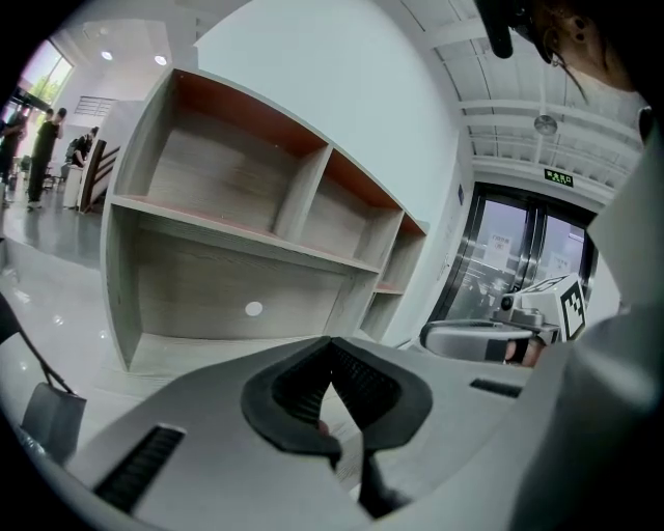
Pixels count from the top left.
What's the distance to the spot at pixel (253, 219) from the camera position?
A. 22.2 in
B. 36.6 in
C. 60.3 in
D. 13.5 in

D. 13.5 in

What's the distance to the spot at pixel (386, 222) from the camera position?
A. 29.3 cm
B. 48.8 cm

B. 48.8 cm

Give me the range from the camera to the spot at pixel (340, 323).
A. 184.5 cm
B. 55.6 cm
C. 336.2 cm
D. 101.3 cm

B. 55.6 cm

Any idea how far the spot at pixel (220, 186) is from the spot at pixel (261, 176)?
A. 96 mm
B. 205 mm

A. 96 mm

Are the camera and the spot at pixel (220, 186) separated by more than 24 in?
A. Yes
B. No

B. No

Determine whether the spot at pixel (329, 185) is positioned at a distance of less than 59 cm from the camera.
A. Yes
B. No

A. Yes

